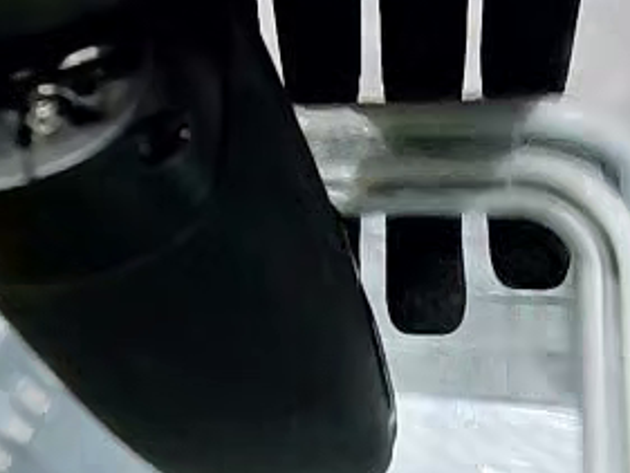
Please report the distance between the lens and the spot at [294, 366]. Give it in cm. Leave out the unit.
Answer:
7.4
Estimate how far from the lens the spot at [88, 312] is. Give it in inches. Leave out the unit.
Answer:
2.5
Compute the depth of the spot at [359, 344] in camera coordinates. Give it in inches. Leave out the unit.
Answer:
3.1
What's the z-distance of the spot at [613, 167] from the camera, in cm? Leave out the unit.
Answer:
9.8
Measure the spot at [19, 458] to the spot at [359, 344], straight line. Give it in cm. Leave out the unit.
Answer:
25.8
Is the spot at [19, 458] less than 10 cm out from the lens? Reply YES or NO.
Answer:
NO
